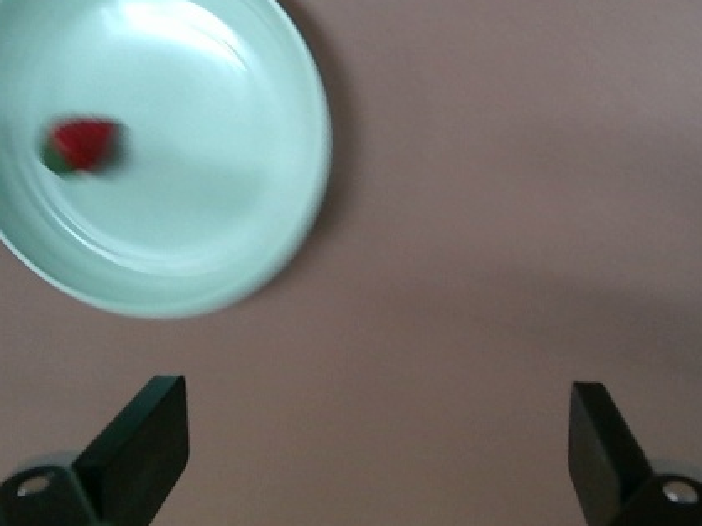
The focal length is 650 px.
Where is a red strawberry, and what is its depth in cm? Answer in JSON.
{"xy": [81, 143], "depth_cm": 33.8}
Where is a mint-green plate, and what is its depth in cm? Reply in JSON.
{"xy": [133, 26], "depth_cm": 34.4}
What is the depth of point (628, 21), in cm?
33.4
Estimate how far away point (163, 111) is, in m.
0.35
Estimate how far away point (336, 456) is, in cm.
38.6
